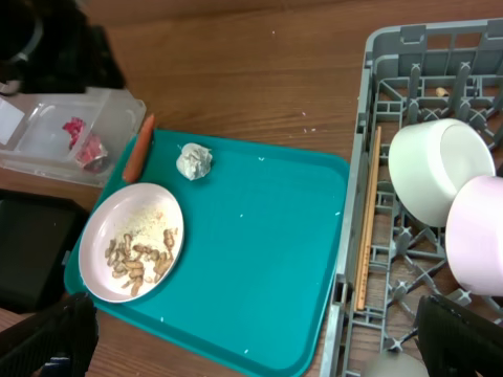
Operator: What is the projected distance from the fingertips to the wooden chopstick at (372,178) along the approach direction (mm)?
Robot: 335 millimeters
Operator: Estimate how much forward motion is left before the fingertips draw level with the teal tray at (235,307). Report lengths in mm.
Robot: 267 millimeters
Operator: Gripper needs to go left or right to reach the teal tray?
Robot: Left
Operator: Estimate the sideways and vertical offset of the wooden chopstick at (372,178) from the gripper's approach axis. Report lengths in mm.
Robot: 148 millimeters right / 102 millimeters down
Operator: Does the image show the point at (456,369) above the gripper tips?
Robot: No
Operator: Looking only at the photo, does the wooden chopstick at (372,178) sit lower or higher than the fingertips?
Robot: Higher
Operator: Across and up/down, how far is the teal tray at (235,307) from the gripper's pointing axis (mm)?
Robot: 30 millimeters left / 257 millimeters down
